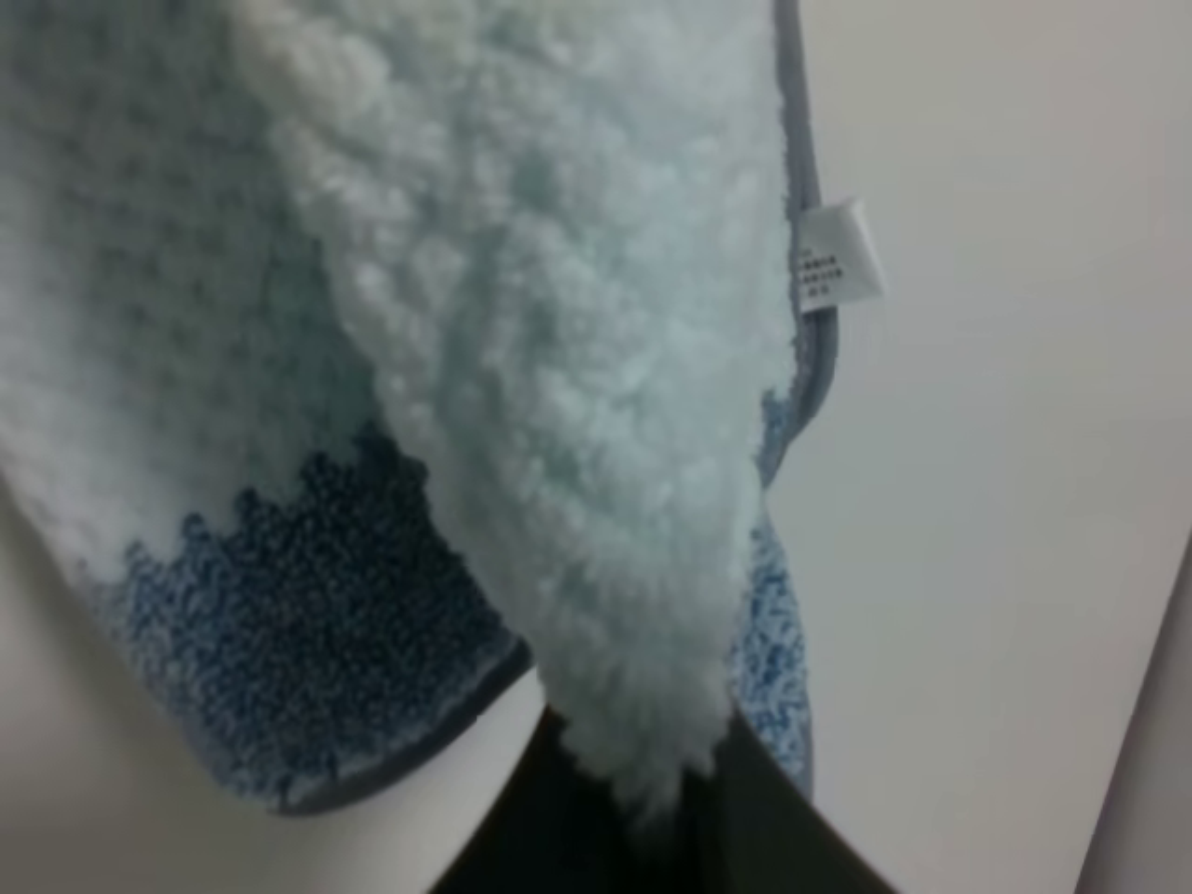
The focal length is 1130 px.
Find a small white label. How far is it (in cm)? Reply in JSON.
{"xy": [833, 254], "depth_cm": 21.5}
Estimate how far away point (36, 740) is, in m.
0.188
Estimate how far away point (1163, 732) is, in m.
0.338
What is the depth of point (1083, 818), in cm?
35.1
